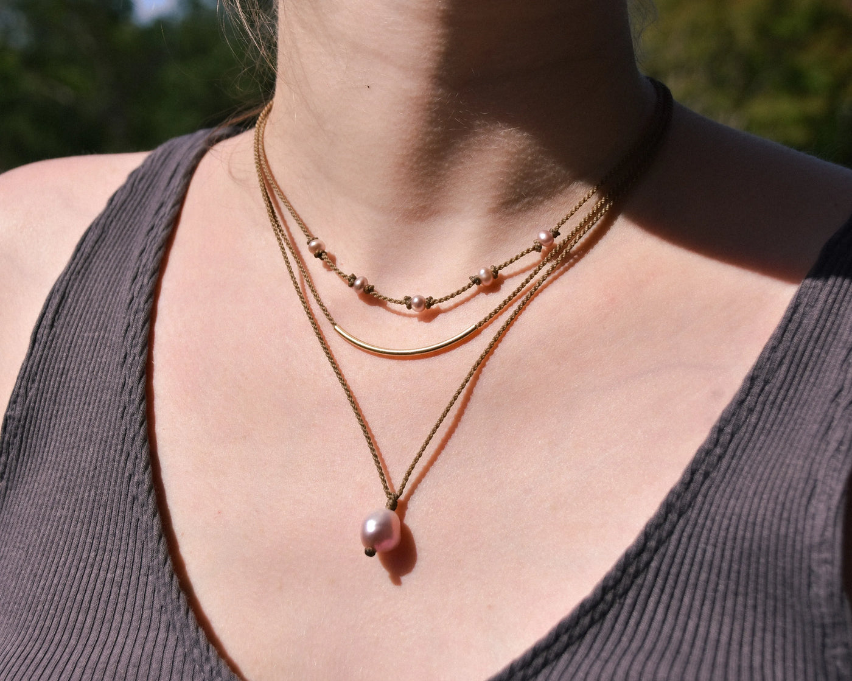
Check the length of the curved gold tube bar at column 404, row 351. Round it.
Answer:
Roughly 4 cm.
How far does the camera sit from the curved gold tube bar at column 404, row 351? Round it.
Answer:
Roughly 34 cm.
